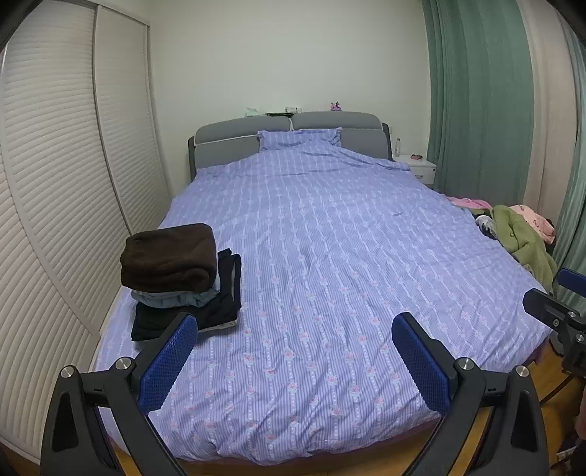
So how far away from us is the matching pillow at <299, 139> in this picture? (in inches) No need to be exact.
75in.

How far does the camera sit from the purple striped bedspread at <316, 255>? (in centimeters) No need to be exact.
83cm.

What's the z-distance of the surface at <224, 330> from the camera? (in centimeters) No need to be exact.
59cm.

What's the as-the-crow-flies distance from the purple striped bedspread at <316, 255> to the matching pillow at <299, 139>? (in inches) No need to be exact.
56in.

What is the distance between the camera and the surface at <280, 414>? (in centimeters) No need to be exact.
40cm.

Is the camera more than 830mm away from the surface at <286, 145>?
Yes.

